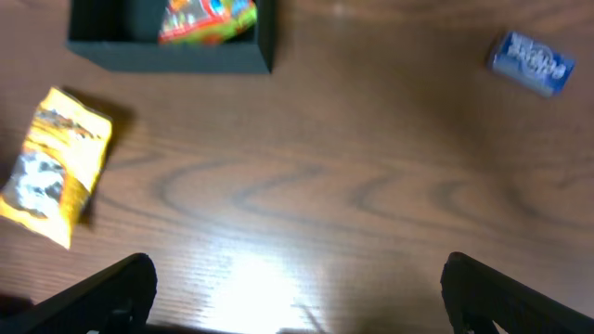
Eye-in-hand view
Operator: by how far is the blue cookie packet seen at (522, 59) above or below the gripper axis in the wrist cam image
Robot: 0.042 m up
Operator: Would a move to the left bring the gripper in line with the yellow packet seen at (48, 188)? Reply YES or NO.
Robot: YES
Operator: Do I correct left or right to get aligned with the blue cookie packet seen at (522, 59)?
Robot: right
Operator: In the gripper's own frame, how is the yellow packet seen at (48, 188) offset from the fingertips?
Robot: 0.274 m left, 0.089 m down, 0.216 m forward
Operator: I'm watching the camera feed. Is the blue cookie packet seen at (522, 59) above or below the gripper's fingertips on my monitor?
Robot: above
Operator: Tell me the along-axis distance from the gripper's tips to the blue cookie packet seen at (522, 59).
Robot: 0.267 m
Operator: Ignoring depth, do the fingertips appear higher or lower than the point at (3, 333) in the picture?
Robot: higher
